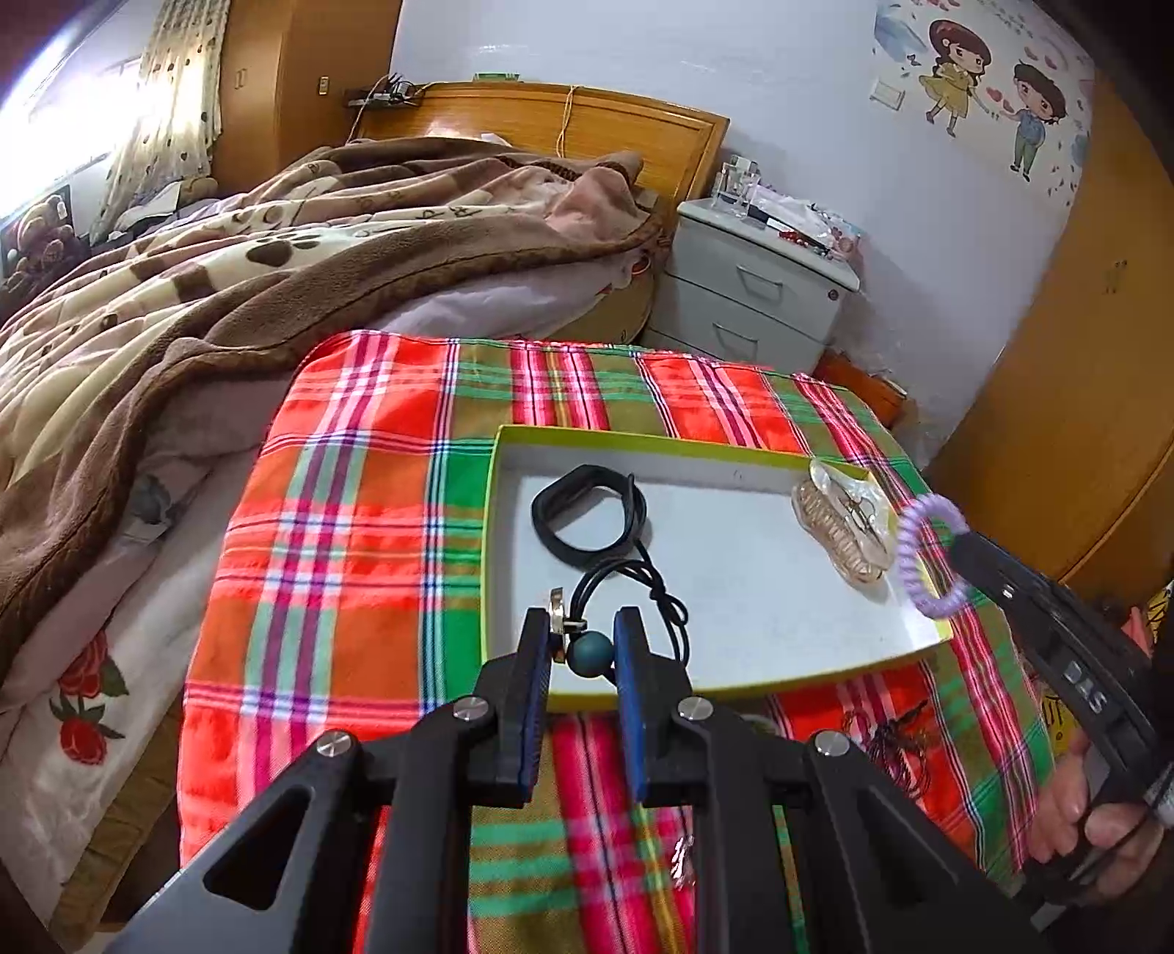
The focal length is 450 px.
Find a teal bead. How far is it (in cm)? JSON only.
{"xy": [593, 654], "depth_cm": 11.9}
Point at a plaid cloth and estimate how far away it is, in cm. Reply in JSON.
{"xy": [344, 614], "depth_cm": 18.4}
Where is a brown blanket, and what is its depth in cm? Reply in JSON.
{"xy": [360, 230], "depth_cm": 59.2}
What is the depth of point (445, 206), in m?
0.758
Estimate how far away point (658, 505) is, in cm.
26.7
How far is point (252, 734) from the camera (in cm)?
13.4
